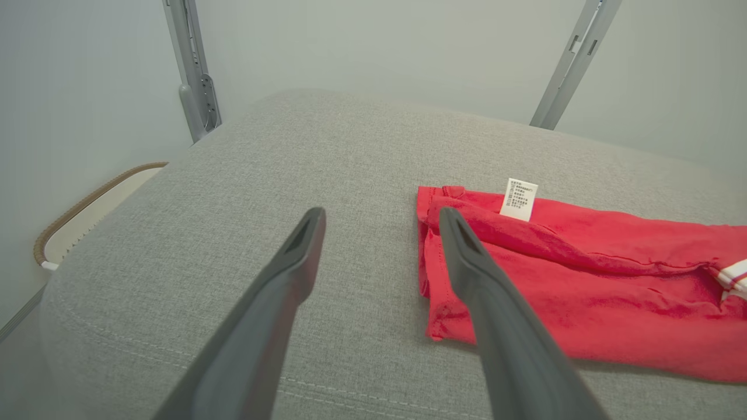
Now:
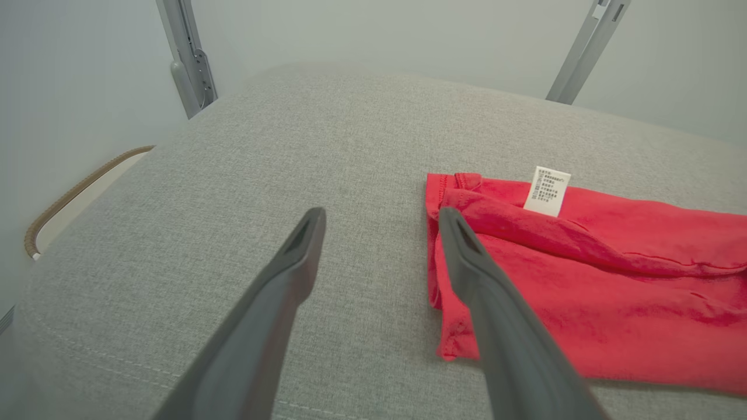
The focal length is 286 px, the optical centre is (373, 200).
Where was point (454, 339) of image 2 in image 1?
[440, 322]
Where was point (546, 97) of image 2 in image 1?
[529, 122]
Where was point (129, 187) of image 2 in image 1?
[152, 195]
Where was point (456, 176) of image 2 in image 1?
[443, 188]
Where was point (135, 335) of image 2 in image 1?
[161, 321]
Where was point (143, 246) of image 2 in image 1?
[167, 245]
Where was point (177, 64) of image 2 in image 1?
[185, 87]
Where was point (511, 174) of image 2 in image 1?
[492, 188]
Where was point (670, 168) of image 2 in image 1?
[636, 184]
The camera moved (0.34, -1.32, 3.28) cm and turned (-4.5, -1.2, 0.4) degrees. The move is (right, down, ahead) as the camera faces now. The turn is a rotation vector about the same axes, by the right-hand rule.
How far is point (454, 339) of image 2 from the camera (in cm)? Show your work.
Match in image 1: (440, 322)
Lens distortion: small
With the camera's turn undone = (440, 322) rotated by (4.5, 1.2, -0.4) degrees = (445, 296)
Parallax in y = 296 - 339 = -43 px
Pixels from centre = 296 - 200 = 96 px
Depth = (focal length × move down - pixels from centre × move ahead) / parallax = (286 × (-1.32) - 96 × 3.28) / (-43) = (-377.52 - 314.88) / (-43) = -692.4 / (-43) = 16.1 cm
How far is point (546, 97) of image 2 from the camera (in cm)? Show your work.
Match in image 1: (529, 122)
Lens distortion: small
With the camera's turn undone = (529, 122) rotated by (4.5, 1.2, -0.4) degrees = (540, 95)
Parallax in x = 540 - 546 = -6 px, too small to triangulate
Depth ≈ 73.7 cm
